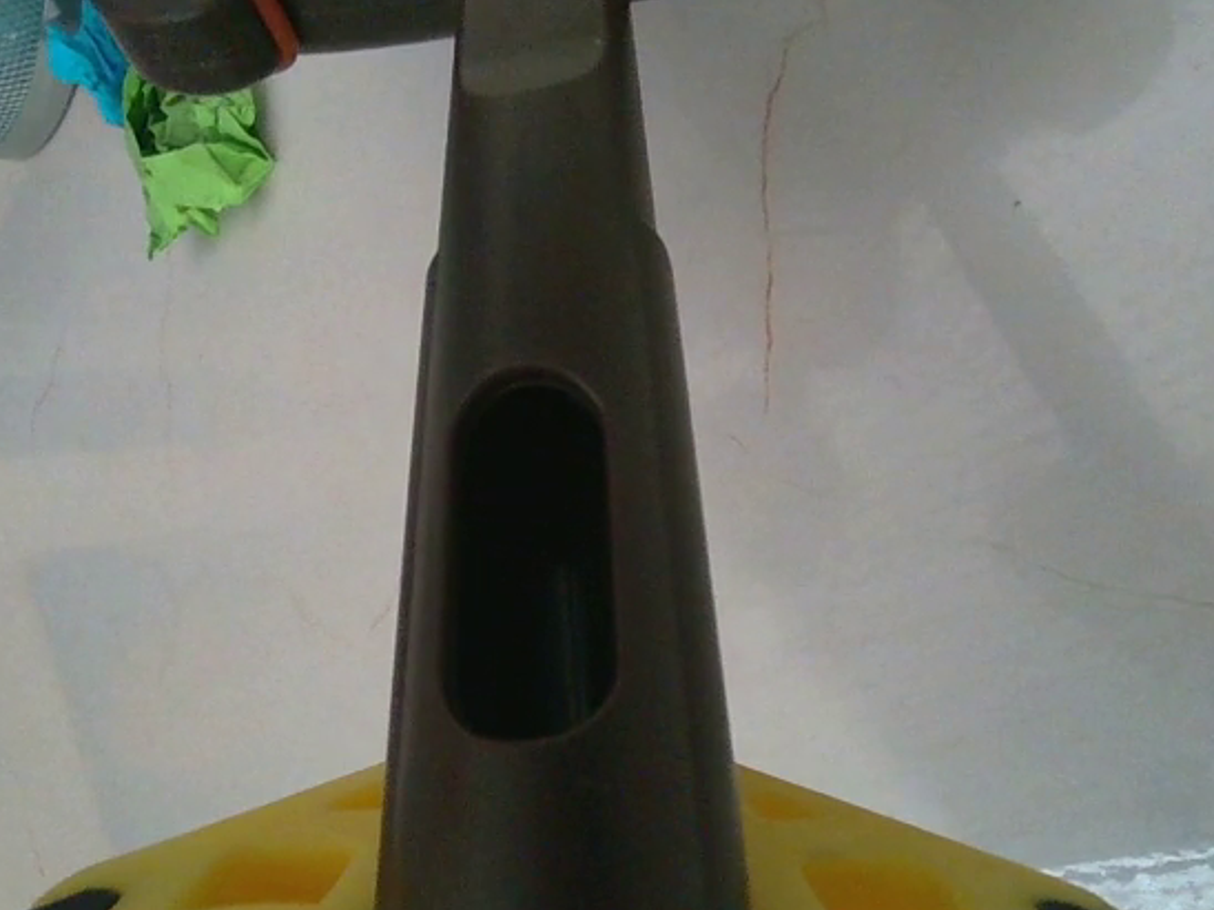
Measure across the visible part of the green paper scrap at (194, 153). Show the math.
True size ≈ 4.0 cm
Endpoints: (136, 165), (262, 141)
Apparent size = sqrt((262 - 136)^2 + (165 - 141)^2) = 128 px
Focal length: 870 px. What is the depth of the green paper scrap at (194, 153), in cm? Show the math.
Distance = focal length * true size / apparent size = 870 * 4.0 / 128 = 27.2 cm
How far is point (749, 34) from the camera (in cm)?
17.5
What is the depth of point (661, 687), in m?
0.055
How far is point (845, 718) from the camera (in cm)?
18.0
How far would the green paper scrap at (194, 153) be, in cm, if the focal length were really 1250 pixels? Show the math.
Distance = focal length * true size / apparent size = 1250 * 4.0 / 128 = 39.1 cm
